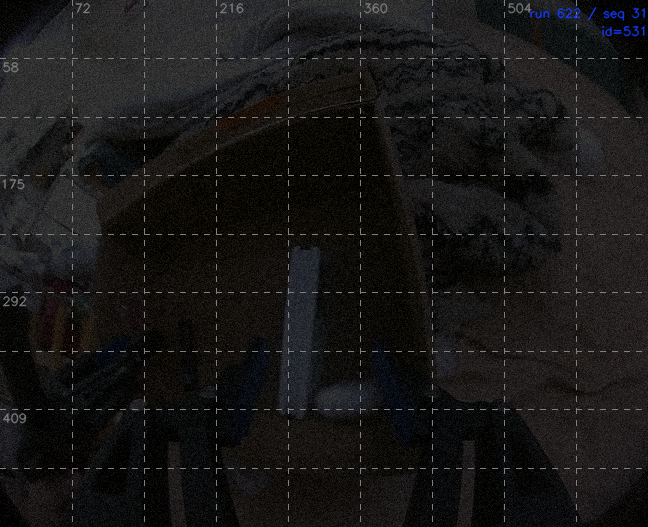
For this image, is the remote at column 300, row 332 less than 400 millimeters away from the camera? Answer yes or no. yes
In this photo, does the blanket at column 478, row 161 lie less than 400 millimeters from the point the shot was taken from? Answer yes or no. yes
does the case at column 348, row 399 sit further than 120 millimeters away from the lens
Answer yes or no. yes
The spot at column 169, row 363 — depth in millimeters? 254 millimeters
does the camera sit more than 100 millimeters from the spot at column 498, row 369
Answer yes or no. yes
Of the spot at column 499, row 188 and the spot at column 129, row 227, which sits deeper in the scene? the spot at column 129, row 227
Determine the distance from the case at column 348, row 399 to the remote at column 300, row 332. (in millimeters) 55 millimeters
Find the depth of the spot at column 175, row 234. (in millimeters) 245 millimeters
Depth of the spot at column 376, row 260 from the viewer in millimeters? 198 millimeters
